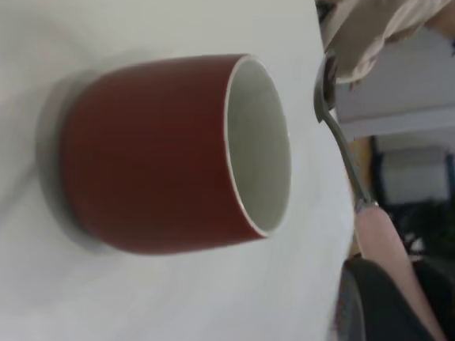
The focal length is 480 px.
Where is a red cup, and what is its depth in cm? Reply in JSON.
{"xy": [176, 143], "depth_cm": 18.8}
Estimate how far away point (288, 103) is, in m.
0.528
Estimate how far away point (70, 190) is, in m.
0.216
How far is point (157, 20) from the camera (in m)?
0.316
